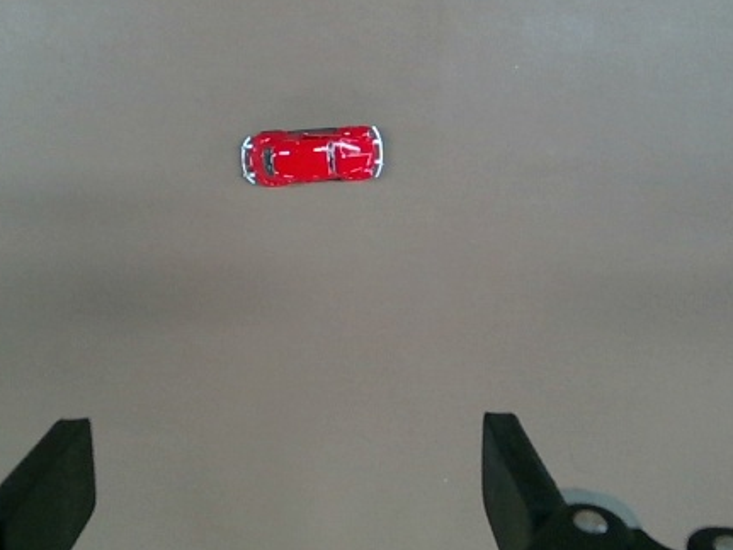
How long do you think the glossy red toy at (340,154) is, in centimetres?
I'd put the glossy red toy at (340,154) at 11.6cm.

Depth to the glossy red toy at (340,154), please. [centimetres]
It's roughly 53.6cm from the lens.

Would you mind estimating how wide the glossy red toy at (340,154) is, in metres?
The glossy red toy at (340,154): about 0.042m.

